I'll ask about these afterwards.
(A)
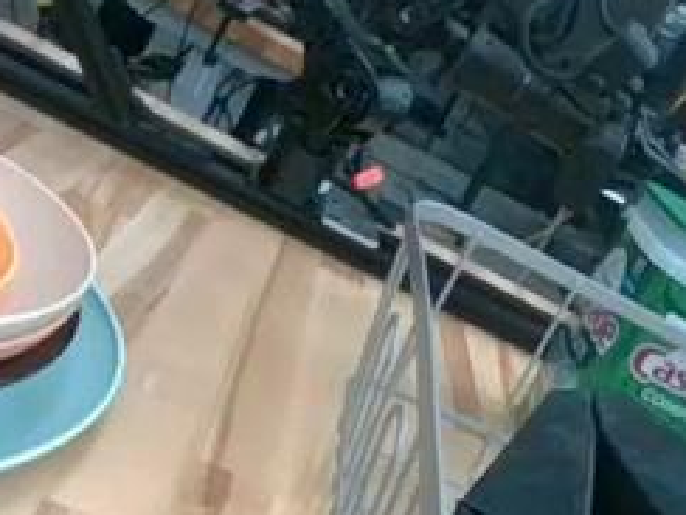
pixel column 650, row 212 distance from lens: 55.2cm
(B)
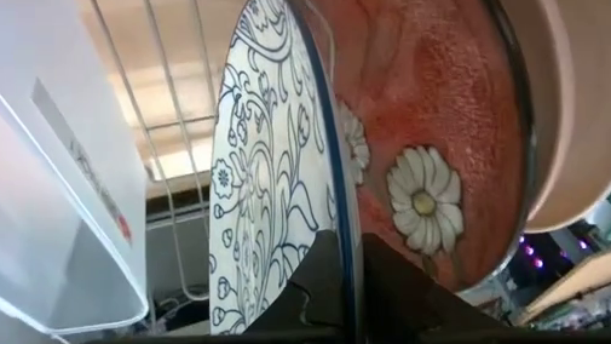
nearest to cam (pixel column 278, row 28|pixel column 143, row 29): pixel column 278, row 28
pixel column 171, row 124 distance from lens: 31.7cm
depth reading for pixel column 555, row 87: 14.3cm
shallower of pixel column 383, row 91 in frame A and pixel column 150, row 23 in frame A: pixel column 383, row 91 in frame A
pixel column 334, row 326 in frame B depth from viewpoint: 6.0cm
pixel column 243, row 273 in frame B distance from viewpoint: 17.3cm
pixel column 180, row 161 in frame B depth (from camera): 34.8cm
